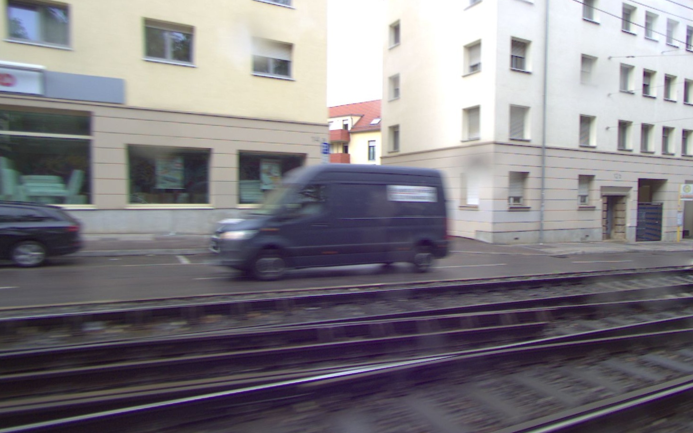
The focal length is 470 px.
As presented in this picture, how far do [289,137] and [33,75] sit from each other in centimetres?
840

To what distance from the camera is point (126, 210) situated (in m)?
17.0

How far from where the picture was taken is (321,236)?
10491 millimetres

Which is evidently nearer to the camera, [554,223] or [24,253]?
[24,253]

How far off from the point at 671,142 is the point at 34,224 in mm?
30694

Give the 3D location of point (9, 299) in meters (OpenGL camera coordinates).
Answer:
(-4.34, -1.03, -6.48)

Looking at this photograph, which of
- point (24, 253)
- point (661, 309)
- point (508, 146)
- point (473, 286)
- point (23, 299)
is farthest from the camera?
point (508, 146)

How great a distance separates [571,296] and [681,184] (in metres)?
24.1

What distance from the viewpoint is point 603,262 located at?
13.7 meters

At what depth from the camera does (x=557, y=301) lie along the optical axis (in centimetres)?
743

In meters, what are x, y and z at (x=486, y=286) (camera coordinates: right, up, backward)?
(2.74, -1.31, -8.93)

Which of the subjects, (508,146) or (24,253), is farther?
(508,146)

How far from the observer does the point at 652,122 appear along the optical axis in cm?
2536

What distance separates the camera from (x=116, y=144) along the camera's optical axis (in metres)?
16.7

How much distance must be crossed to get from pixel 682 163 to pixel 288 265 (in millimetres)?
27646

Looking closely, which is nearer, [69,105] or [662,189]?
[69,105]

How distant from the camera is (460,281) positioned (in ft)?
28.1

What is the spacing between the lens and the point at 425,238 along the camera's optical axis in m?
11.7

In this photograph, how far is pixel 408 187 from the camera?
11.6 metres

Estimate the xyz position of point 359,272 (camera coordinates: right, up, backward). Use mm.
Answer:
(315, -1240, -10673)

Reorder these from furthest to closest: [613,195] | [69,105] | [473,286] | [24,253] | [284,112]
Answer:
[613,195] → [284,112] → [69,105] → [24,253] → [473,286]

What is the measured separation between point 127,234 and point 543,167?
17624 mm

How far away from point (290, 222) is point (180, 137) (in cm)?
917
